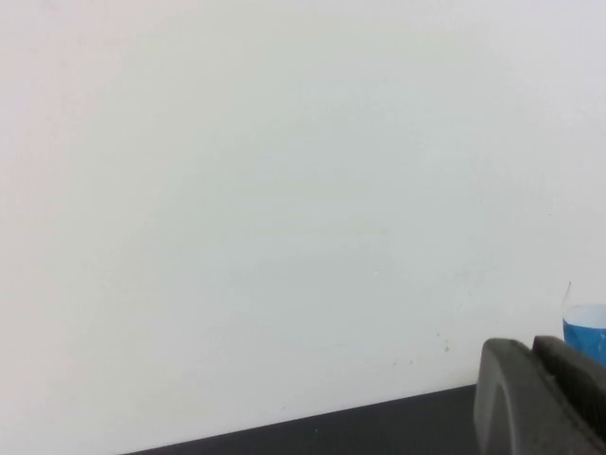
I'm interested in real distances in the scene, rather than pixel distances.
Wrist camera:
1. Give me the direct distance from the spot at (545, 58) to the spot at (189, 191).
I'd say 0.327 m.
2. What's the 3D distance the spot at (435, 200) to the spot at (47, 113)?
About 0.335 m, straight-line.
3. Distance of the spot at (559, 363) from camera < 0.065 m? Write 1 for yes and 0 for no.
0
